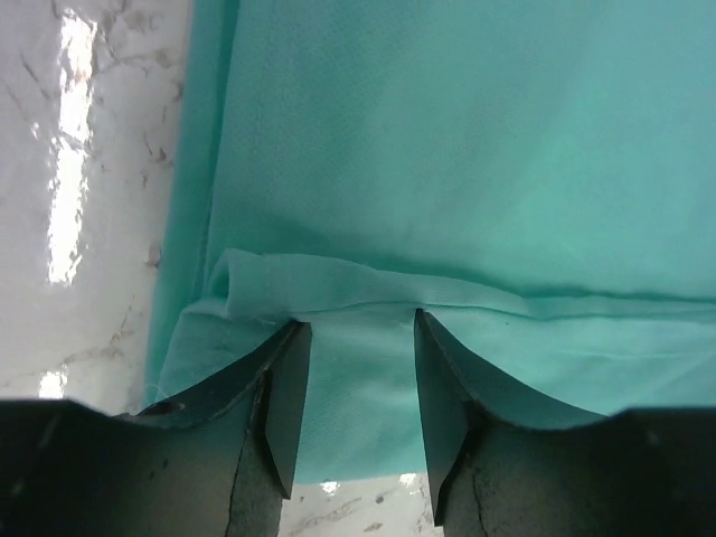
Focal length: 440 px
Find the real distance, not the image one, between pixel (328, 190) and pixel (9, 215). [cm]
Roughly 8.1 cm in a straight line.
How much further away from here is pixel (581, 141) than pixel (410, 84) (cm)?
Close to 3.1 cm.
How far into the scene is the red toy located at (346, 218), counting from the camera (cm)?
This image doesn't seem to have a red toy in it.
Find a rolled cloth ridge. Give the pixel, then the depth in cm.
(336, 293), 14.8 cm
